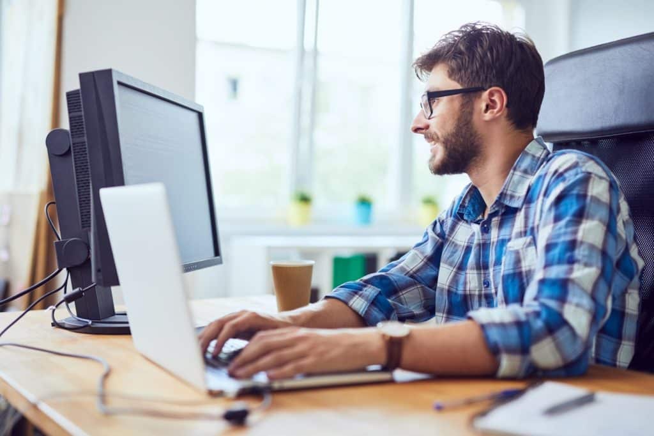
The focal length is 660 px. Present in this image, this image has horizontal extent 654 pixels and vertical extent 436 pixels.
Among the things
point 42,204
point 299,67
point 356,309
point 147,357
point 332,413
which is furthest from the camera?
point 299,67

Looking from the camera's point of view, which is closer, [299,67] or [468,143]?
[468,143]

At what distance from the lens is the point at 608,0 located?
424 cm

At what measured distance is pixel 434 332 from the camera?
2.87 feet

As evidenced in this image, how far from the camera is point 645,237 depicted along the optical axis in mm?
1294

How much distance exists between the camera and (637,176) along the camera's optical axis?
51.6 inches

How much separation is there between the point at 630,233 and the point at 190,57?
8.74ft

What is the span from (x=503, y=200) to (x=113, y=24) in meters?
2.50

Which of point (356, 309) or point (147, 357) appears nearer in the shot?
point (147, 357)

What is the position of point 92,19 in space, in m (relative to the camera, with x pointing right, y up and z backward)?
(-1.09, 0.93, -3.11)

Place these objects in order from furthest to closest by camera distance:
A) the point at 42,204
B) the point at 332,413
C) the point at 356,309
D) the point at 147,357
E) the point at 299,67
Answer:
the point at 299,67, the point at 42,204, the point at 356,309, the point at 147,357, the point at 332,413

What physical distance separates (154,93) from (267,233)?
2614 millimetres

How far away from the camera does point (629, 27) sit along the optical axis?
4.06 metres

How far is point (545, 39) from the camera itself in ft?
15.1

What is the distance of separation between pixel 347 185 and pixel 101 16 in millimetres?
1778

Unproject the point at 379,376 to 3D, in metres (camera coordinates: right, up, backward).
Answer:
(0.07, -0.20, -0.86)

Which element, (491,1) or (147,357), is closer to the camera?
(147,357)

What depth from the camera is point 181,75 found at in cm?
331

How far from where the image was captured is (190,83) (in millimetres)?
3330

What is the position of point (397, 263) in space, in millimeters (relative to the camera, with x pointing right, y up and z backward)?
(149, -95, -1406)

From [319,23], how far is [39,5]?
157 cm

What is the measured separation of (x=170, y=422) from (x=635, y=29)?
413cm

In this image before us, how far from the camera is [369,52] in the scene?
4.19 metres
